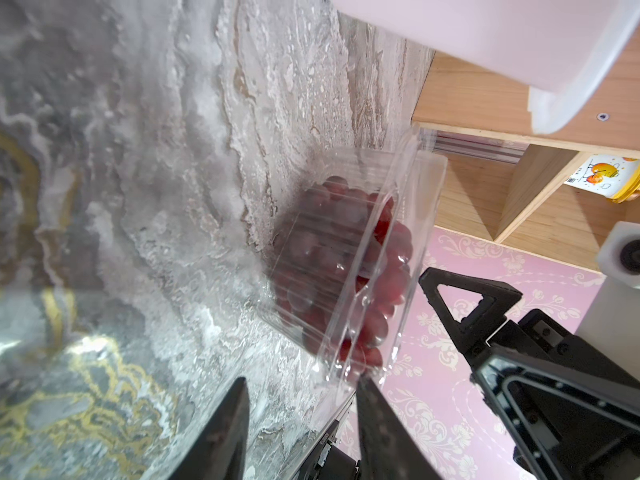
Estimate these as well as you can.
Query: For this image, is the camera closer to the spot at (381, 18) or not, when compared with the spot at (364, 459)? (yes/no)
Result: no
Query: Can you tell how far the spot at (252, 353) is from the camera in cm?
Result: 17.3
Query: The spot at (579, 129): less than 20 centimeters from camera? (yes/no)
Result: no
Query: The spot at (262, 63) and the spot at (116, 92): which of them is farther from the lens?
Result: spot at (262, 63)
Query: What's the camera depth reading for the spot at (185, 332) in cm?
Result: 11.3
